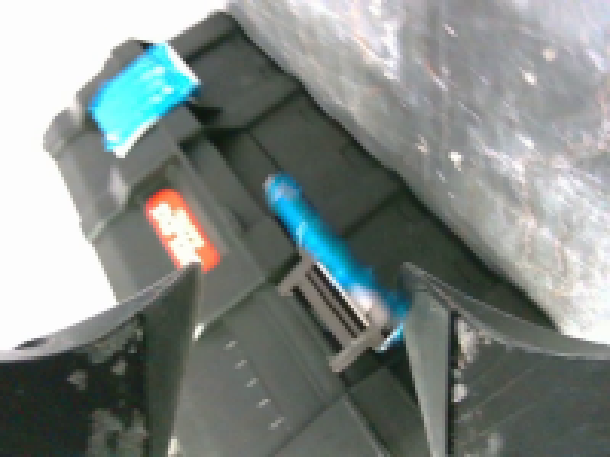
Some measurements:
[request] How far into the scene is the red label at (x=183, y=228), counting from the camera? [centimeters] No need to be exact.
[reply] 24cm
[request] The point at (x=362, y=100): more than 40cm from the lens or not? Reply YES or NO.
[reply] NO
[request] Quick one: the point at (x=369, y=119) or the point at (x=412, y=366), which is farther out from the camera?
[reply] the point at (x=369, y=119)
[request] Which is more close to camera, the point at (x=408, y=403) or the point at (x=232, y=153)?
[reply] the point at (x=408, y=403)
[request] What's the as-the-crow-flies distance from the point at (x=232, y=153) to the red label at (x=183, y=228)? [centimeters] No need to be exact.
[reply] 6cm
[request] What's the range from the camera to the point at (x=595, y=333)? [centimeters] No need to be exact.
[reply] 17cm
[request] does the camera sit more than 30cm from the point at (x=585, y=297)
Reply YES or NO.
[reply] NO
